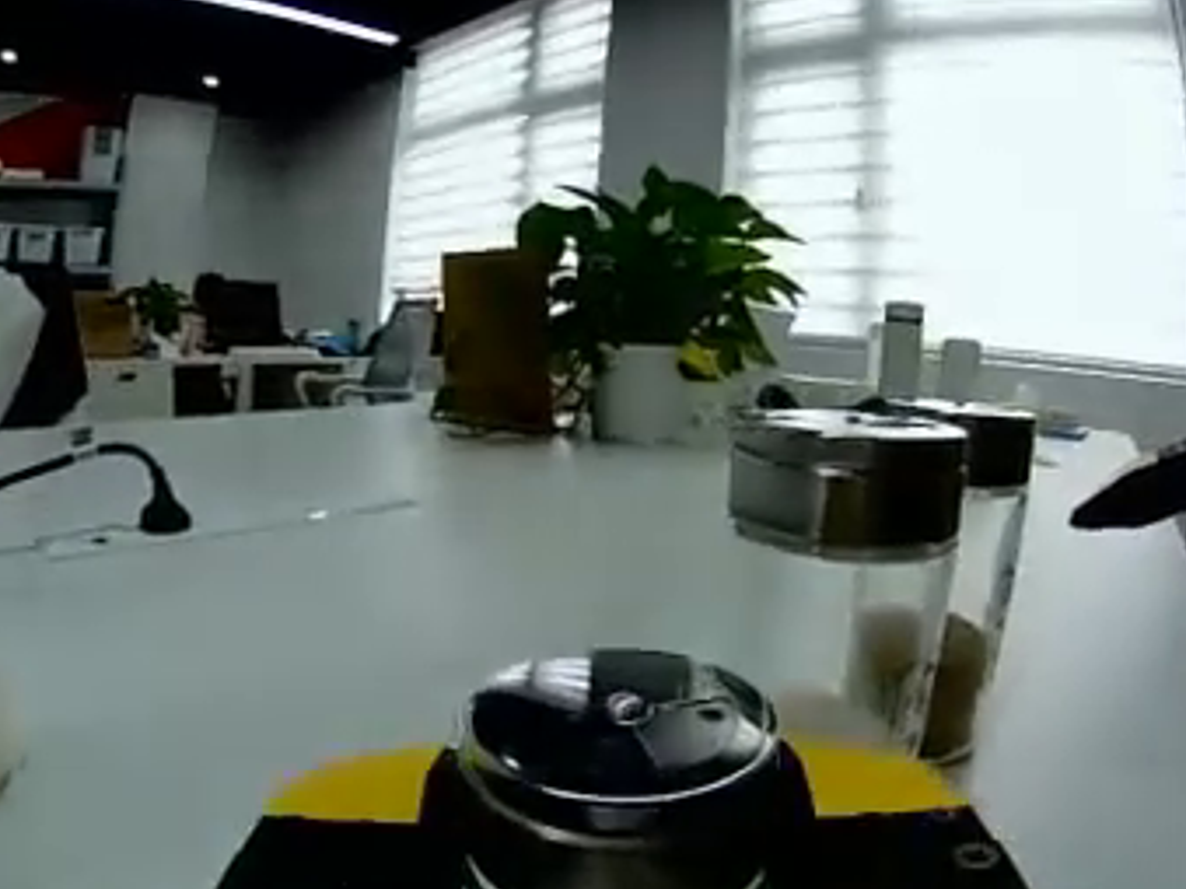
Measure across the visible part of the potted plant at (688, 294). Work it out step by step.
Real size: about 30.7 cm
Edges: (551, 336), (775, 269)
Apparent size = sqrt((775 - 551)^2 + (336 - 269)^2) = 234 px
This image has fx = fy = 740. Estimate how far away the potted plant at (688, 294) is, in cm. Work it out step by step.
Distance from the camera = focal length * real size / apparent size = 740 * 30.7 / 234 = 97.1 cm
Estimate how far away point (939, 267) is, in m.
2.23
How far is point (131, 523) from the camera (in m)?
0.41
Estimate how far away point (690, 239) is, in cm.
93.2
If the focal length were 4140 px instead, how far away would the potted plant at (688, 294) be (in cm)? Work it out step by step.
Distance from the camera = focal length * real size / apparent size = 4140 * 30.7 / 234 = 543.2 cm
